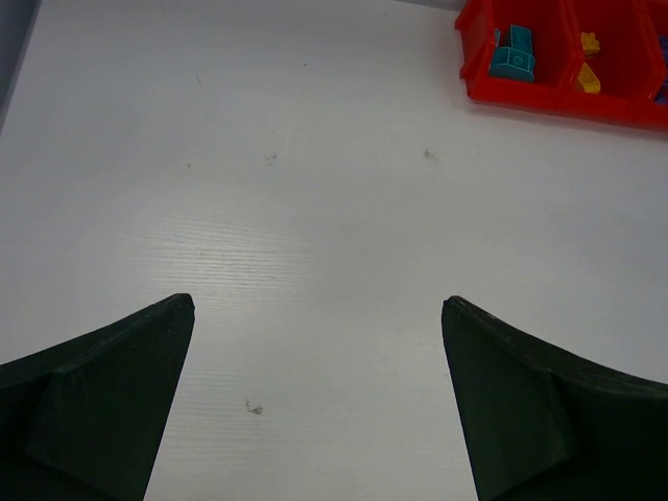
farther of the surface at column 383, row 360 and the tray at column 522, row 96:
The tray at column 522, row 96.
farther of the surface at column 395, row 300 and the teal bricks at column 514, row 57:
The teal bricks at column 514, row 57.
farther of the surface at column 631, row 135 and the surface at column 208, row 176:
The surface at column 631, row 135.
farther of the surface at column 138, row 198 and the surface at column 541, row 63:
The surface at column 541, row 63.
camera range to the surface at column 113, row 26:
492 mm.
the tray at column 522, row 96 distance from the teal bricks at column 514, row 57:
55 mm.
straight-line distance the surface at column 383, row 360 to the surface at column 395, row 300:
66 mm.
